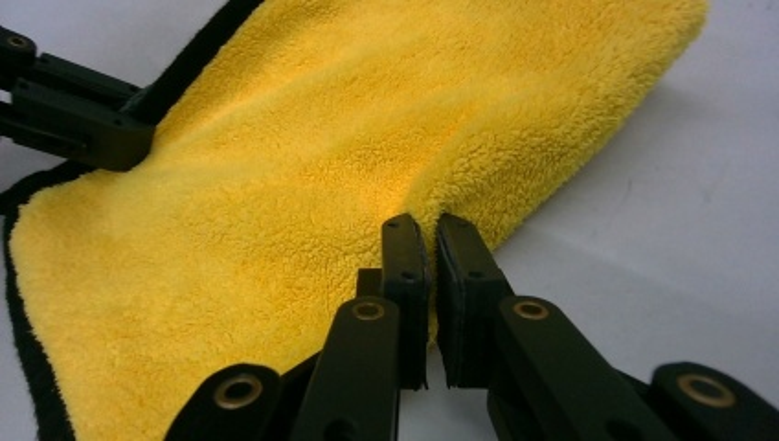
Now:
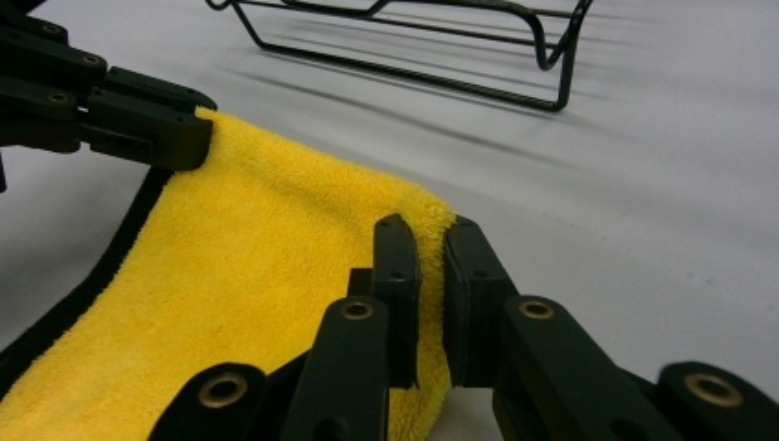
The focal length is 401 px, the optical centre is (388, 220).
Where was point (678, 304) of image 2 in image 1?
[738, 27]
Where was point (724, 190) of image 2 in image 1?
out of view
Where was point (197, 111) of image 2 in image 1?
moved
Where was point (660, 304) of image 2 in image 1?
[719, 30]
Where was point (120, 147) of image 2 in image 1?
moved
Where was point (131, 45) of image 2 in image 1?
out of view
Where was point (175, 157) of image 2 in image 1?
moved
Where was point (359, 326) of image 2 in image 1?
on the gripper
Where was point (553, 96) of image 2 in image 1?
out of view
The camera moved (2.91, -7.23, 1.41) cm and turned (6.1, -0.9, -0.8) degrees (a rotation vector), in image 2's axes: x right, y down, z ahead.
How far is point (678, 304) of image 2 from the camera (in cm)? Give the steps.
Same point in image 1: (738, 27)
Lens distortion: small
With the camera's turn undone = (738, 27) rotated by (-6.1, 0.9, 0.8) degrees = (736, 80)
Shift in y = 80 - 304 = -224 px
Pixels from centre = 80 - 220 = -140 px
Depth = (focal length * move down - pixels from centre * move ahead) / shift = (401 * (-7.23) - (-140) * 1.41) / (-224) = (-2899.23 - (-197.4)) / (-224) = -2701.83 / (-224) = 12.1 cm
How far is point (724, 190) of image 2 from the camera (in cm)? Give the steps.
Same point in image 1: out of view, so can't triangulate
Depth ≈ 13.4 cm
